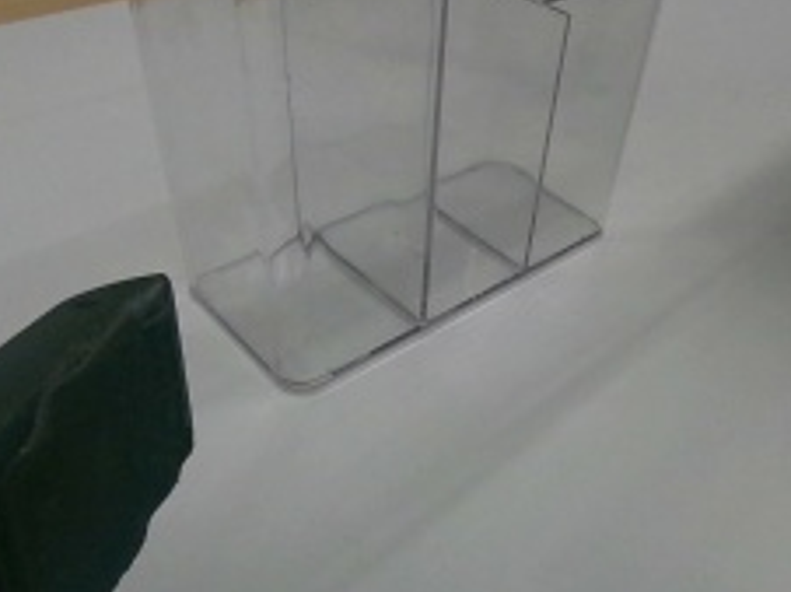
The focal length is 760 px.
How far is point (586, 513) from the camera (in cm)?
17.7
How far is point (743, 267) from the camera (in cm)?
25.3
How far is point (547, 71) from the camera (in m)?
0.188
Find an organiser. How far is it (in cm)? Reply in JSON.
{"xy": [393, 68], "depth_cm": 15.4}
